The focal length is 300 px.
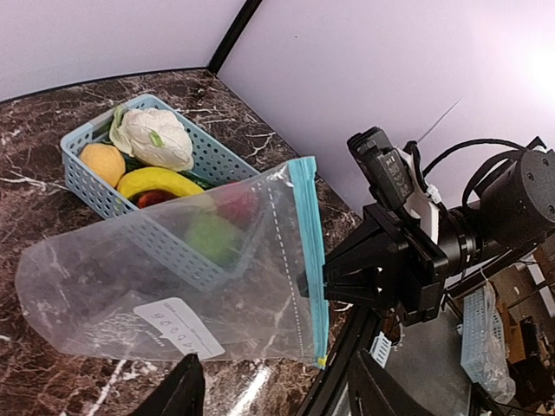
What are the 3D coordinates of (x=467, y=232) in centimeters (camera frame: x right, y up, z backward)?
(16.1, -1.9, -20.5)

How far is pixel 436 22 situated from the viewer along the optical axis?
0.529 meters

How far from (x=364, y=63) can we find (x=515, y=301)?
14.893ft

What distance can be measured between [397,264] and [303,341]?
12.0 cm

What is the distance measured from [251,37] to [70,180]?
684 mm

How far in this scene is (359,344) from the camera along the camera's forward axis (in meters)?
0.498

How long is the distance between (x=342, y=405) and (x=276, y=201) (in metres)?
0.403

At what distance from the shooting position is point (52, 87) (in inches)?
17.95

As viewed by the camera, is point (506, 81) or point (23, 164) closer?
point (23, 164)

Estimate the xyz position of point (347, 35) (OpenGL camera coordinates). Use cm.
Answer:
(19.9, 44.5, -65.8)

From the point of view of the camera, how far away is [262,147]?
2.329ft

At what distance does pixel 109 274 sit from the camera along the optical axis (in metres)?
0.193

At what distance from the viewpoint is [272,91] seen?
32.62 inches

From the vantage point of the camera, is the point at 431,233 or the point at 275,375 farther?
the point at 275,375

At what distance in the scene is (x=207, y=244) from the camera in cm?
18.8

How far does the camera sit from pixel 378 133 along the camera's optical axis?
0.178 metres
